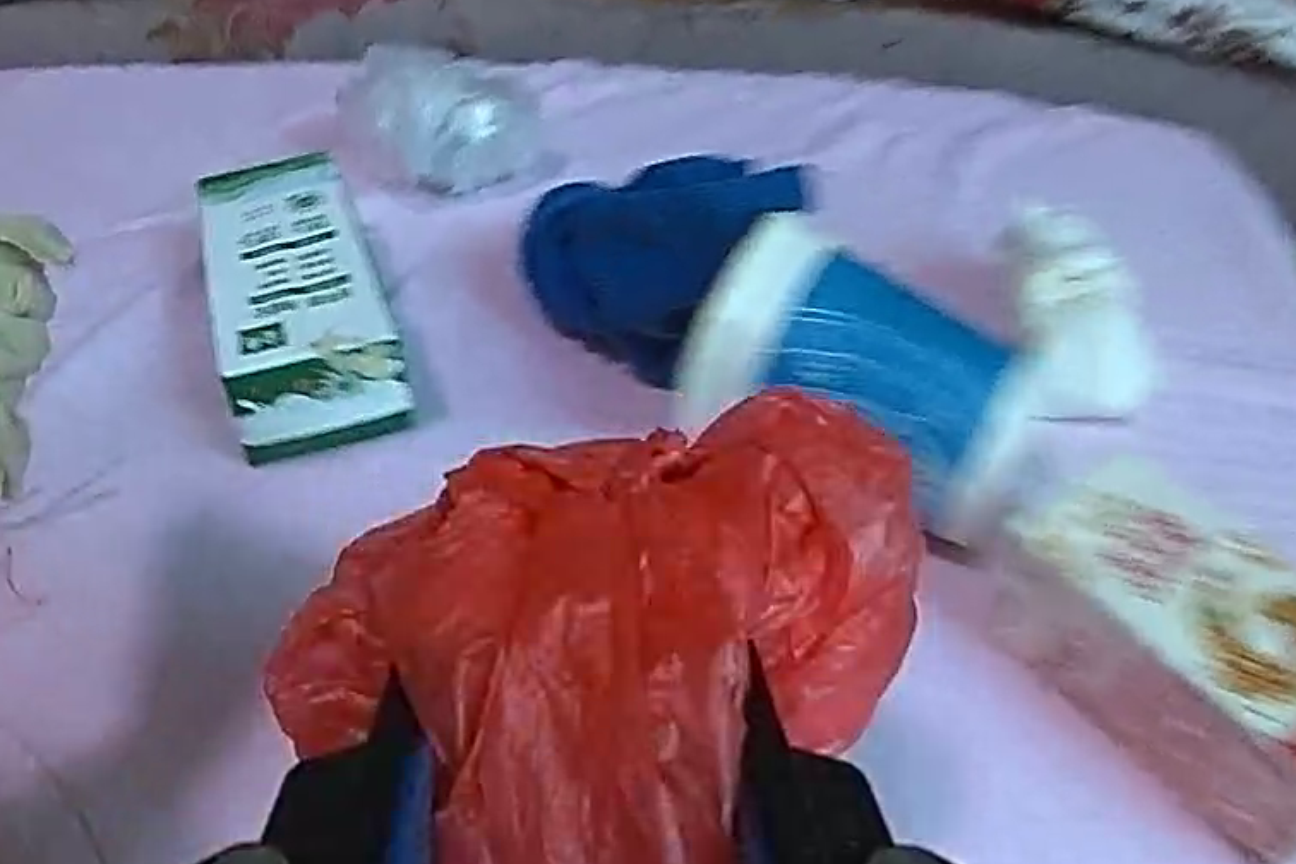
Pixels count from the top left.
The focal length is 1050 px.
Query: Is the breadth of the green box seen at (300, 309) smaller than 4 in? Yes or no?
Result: Yes.
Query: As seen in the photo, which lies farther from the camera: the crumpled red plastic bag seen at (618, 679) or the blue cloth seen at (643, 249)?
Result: The blue cloth.
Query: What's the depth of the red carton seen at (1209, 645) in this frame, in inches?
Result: 8 in.
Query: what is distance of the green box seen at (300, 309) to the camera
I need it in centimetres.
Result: 31 cm.
